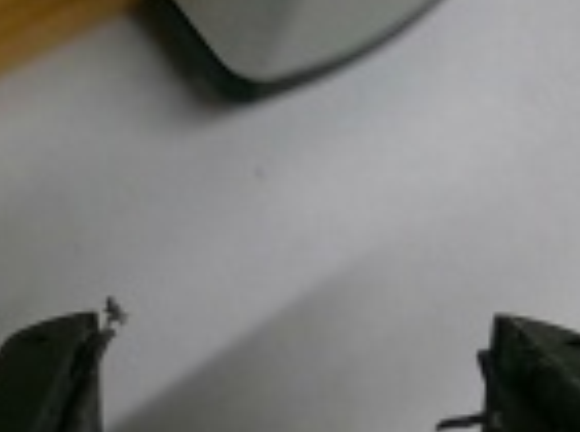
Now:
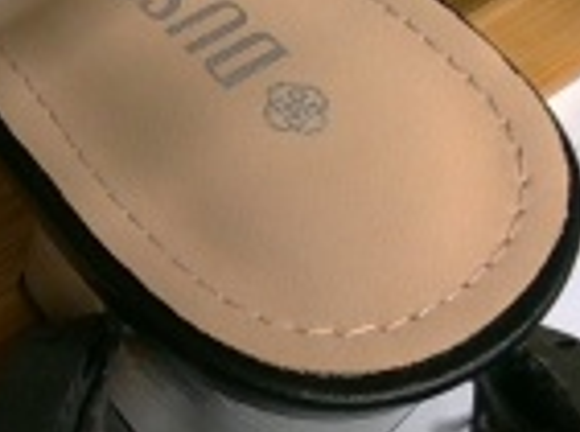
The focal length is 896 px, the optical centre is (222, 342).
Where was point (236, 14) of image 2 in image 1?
out of view
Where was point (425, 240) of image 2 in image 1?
out of view
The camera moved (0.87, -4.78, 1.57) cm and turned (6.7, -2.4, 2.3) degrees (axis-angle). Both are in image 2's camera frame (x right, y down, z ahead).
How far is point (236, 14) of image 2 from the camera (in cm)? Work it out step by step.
In image 1: out of view, so can't triangulate
Depth ≈ 8.6 cm
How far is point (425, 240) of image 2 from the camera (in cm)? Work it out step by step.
In image 1: out of view, so can't triangulate
Depth ≈ 7.7 cm
